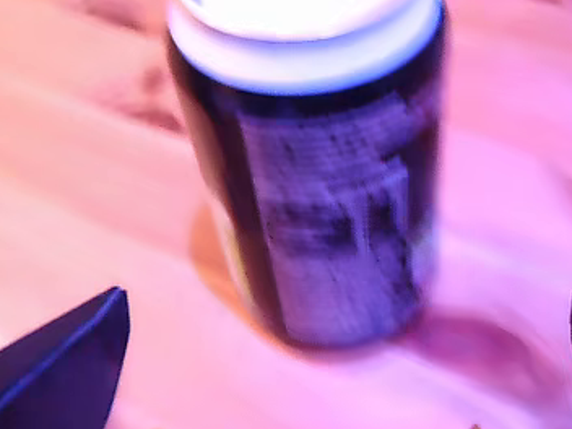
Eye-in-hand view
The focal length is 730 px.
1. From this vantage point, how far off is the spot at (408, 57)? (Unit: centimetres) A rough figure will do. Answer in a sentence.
The camera sees the spot at (408, 57) at a depth of 14 cm.
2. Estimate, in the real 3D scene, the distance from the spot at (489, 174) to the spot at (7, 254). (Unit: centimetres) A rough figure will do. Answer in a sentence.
The 3D distance between the spot at (489, 174) and the spot at (7, 254) comes to 17 cm.
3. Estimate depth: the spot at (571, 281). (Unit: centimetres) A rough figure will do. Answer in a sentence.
From where the picture was taken, the spot at (571, 281) is about 23 cm away.
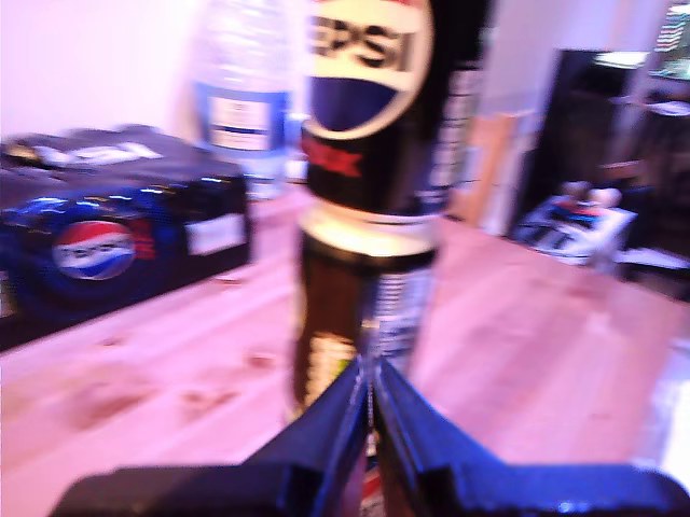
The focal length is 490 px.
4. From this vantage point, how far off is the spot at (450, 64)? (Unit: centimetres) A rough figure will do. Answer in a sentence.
The camera sees the spot at (450, 64) at a depth of 16 cm.
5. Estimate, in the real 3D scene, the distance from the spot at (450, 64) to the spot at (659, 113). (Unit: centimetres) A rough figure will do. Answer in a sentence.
The 3D distance between the spot at (450, 64) and the spot at (659, 113) comes to 287 cm.
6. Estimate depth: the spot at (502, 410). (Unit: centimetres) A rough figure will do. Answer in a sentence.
From where the picture was taken, the spot at (502, 410) is about 44 cm away.
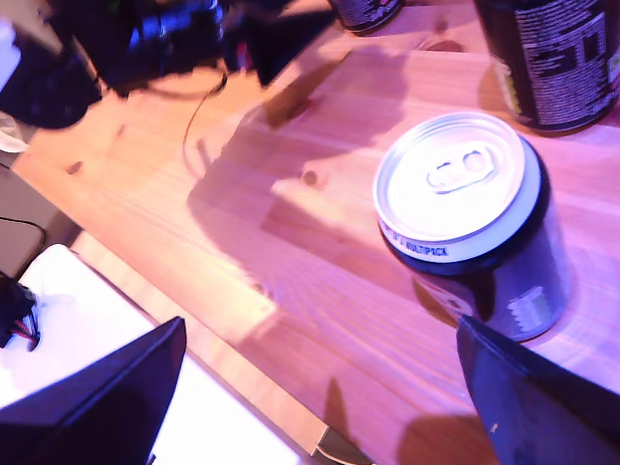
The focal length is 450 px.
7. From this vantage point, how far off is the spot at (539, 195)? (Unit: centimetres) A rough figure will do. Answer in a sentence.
The camera sees the spot at (539, 195) at a depth of 15 cm.
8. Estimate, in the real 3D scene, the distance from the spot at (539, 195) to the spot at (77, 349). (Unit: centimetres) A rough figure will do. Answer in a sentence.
The 3D distance between the spot at (539, 195) and the spot at (77, 349) comes to 41 cm.
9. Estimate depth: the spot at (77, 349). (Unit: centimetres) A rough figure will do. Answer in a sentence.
From where the picture was taken, the spot at (77, 349) is about 42 cm away.
